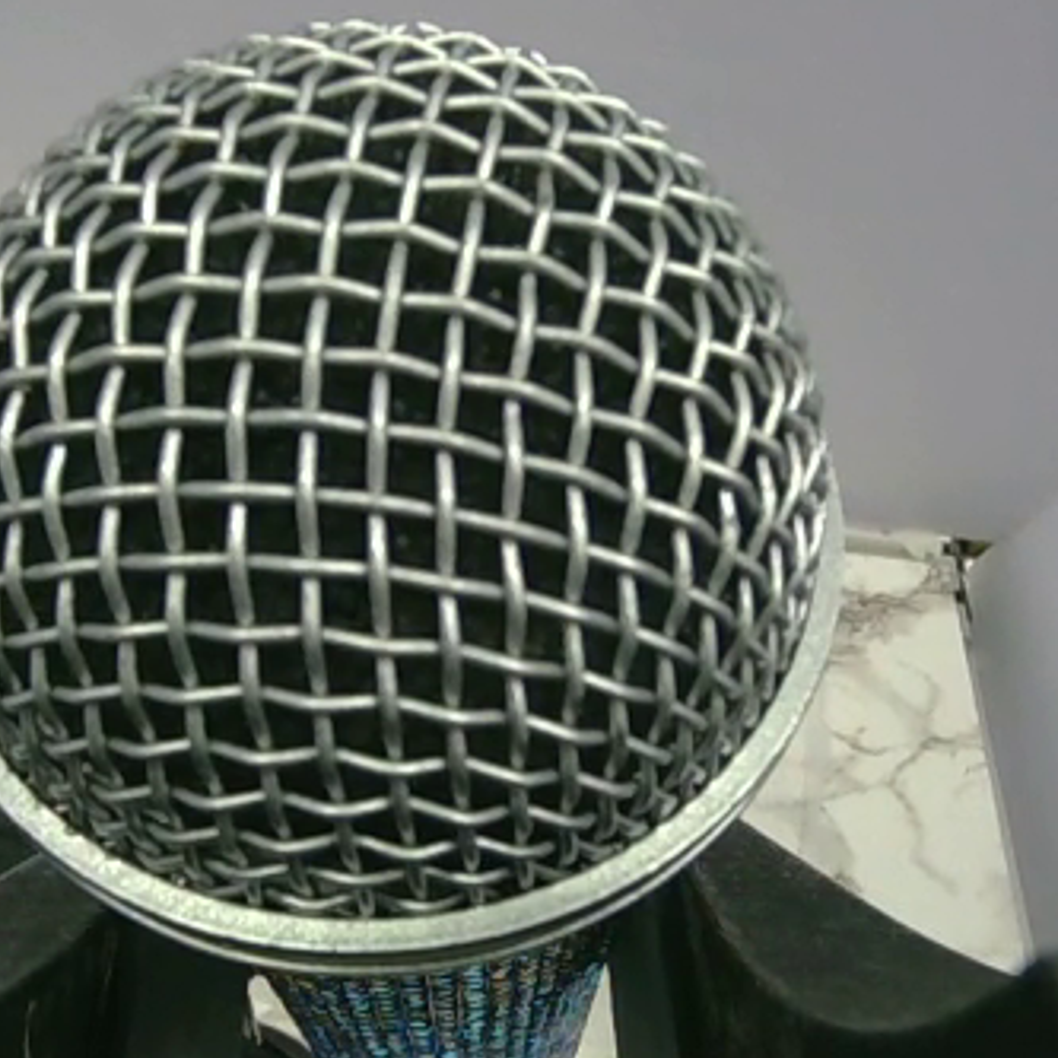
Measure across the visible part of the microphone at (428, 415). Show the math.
Physical size ≈ 5.8 cm
Endpoints: (117, 910), (624, 106)
Size in pixels = √((624 - 117)² + (910 - 106)²) = 951 px
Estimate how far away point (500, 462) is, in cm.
6.6
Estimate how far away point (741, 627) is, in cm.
7.4
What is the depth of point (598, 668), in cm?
6.9
